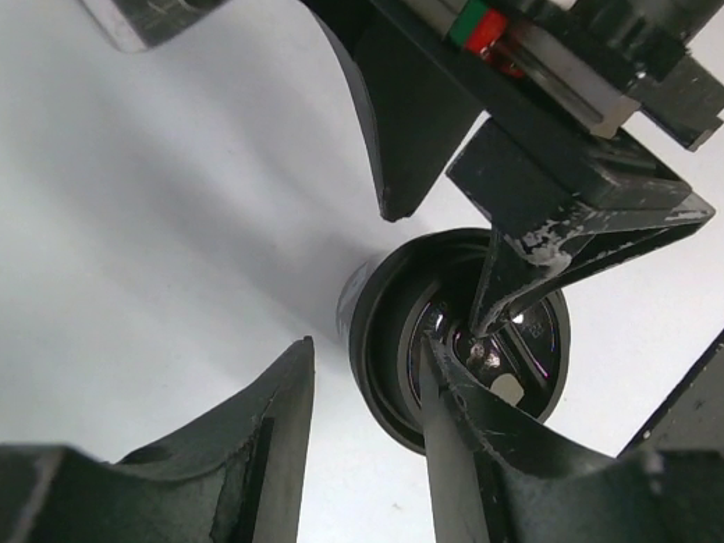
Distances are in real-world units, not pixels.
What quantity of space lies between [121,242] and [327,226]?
0.100m

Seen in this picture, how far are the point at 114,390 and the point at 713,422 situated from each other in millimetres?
368

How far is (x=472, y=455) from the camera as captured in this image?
74mm

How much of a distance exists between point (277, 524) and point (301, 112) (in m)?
0.220

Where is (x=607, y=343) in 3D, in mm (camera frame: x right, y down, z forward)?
(151, 44, 330)

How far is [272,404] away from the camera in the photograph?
0.097 meters

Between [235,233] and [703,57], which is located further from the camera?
[703,57]

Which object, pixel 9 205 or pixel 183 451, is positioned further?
pixel 9 205

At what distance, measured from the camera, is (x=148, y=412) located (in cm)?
27.0

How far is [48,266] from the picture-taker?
25.4 cm

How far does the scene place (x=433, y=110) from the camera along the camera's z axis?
174 mm

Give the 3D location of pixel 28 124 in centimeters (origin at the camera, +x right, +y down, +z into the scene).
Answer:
(-15.0, -6.6, 24.8)

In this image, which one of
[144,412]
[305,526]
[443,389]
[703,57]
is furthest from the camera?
[703,57]

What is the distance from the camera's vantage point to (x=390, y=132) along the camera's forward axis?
17.1 centimetres

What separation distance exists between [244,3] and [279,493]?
0.243m

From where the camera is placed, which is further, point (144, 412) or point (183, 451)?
point (144, 412)

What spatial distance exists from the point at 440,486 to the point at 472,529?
35 millimetres

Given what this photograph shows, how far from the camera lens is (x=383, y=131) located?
6.65 inches

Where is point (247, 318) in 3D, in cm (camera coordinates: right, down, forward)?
(-5.8, 2.4, 27.7)

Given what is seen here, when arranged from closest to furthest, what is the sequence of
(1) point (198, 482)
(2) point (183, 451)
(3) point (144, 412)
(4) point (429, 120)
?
(1) point (198, 482) < (2) point (183, 451) < (4) point (429, 120) < (3) point (144, 412)

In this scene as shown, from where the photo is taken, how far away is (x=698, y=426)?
35.0 cm

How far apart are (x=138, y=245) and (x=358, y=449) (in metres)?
0.157

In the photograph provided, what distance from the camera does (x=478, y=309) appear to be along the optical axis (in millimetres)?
180
